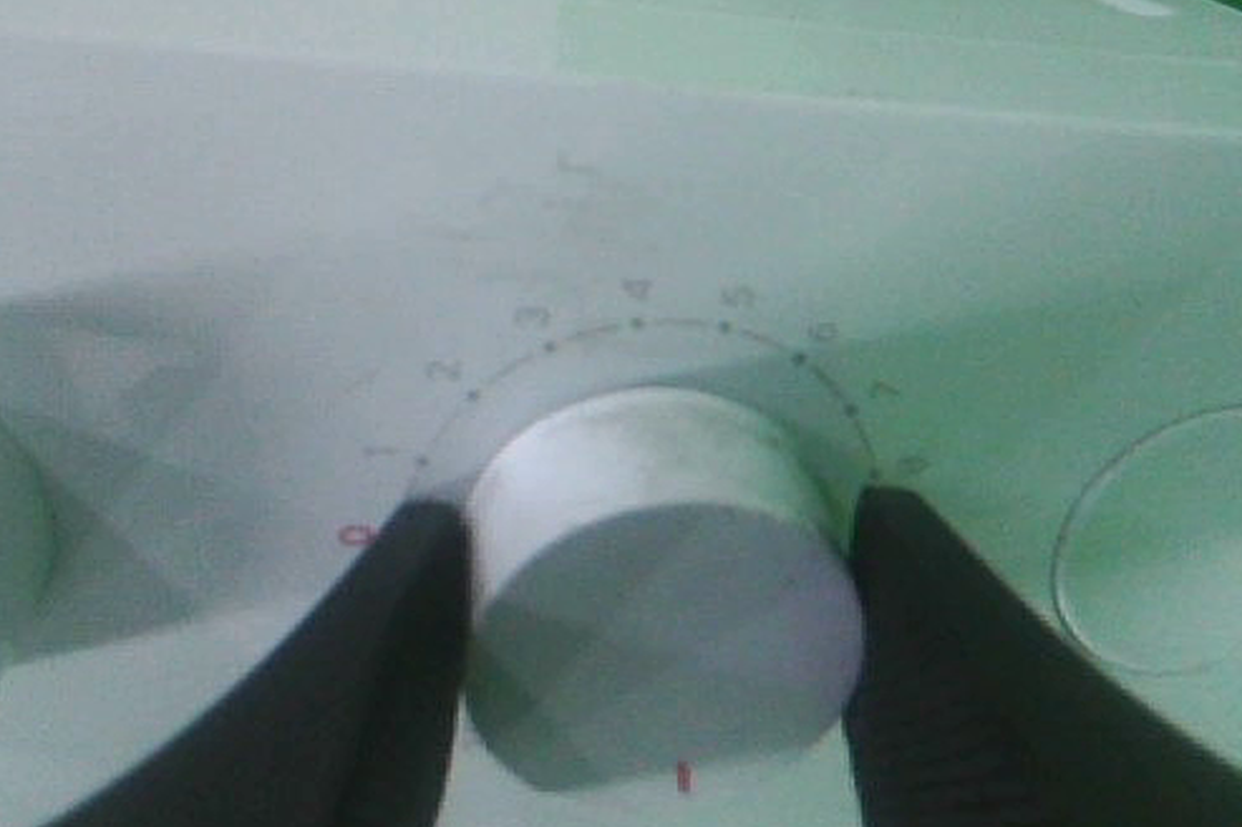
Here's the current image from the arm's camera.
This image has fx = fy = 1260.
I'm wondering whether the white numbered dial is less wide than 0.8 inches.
nope

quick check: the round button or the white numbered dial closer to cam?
white numbered dial

